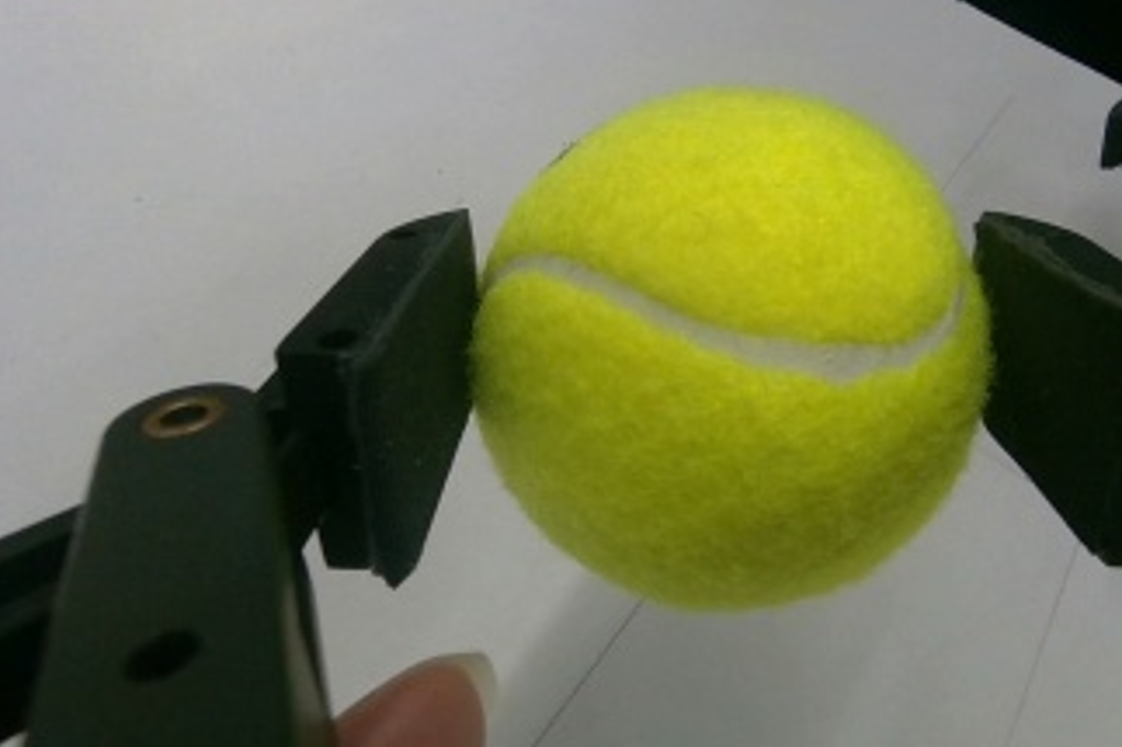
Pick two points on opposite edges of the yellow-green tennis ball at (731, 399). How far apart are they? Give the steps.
Physical size ≈ 5.4 cm
Opposite edges: (731, 88), (731, 606)
Size in pixels = 606 − 88 = 518 px
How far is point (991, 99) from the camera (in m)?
0.350
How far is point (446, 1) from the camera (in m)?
0.308
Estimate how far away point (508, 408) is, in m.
0.077
